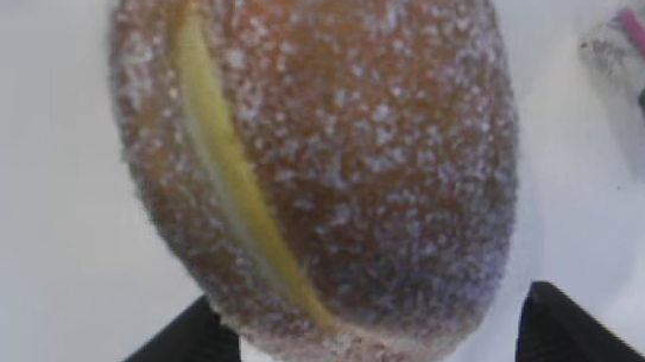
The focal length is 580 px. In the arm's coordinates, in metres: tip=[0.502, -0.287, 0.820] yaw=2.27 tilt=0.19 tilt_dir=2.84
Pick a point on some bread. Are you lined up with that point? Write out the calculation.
Bread: pixel (312, 93)
Spot straight below the gripper: (375, 300)
Error right in the picture ≈ -0.014 m
Error up in the picture ≈ 0.048 m
Picture right, in the arm's axes = (cos(yaw), sin(yaw)) = (cos(2.27), sin(2.27)) = (-0.644, 0.765)
Picture up, in the arm's axes = (-sin(yaw), cos(yaw)) = (-0.765, -0.644)
Move = error right × picture right + error up × picture up = -0.014 × (-0.644, 0.765) + 0.048 × (-0.765, -0.644) = (-0.028, -0.042) m
Target = tip + move = (0.502, -0.287) + (-0.028, -0.042) = (0.474, -0.329) m
Length of the move = √((-0.028)² + (-0.042)²) = 0.050 m
Lined up (within 0.02 m)? 0.050 ≥ 0.02, so no
